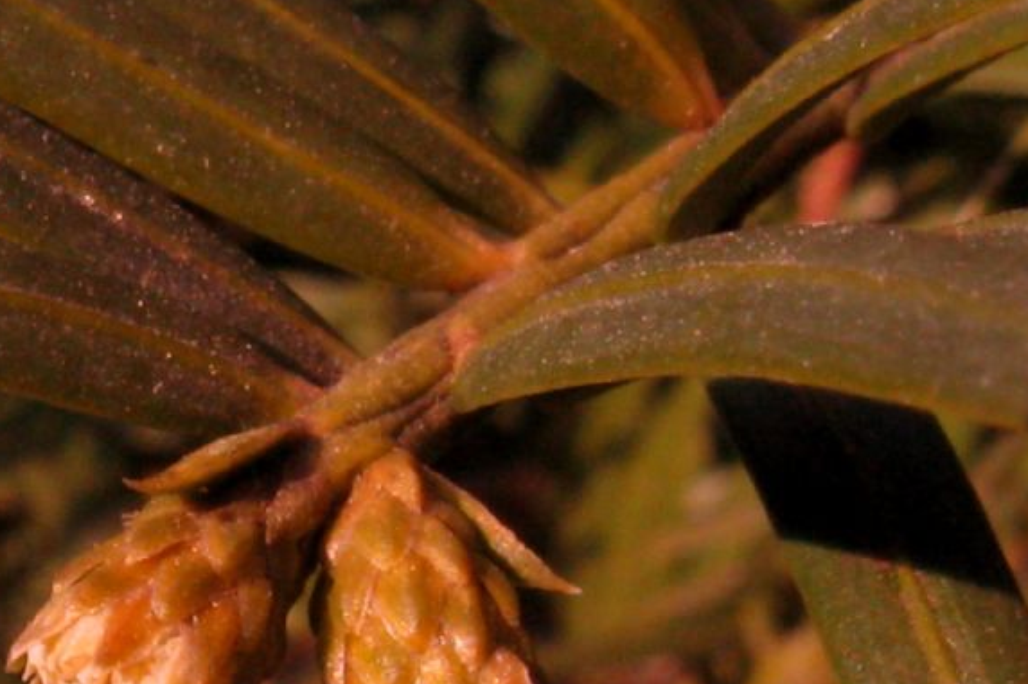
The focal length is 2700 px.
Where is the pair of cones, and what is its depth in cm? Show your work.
Location: (220, 636)
Edges: (17, 647), (523, 647)
Span in the image = 523 - 17 = 506 px
Real span ~ 1.2 cm
Depth = focal length * real span / span in the image = 2700 * 1.2 / 506 = 6.4 cm
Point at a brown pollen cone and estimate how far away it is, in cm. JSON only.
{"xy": [426, 652], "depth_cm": 6.3}
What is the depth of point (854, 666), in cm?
6.0
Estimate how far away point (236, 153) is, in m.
0.063
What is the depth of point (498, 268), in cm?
6.6
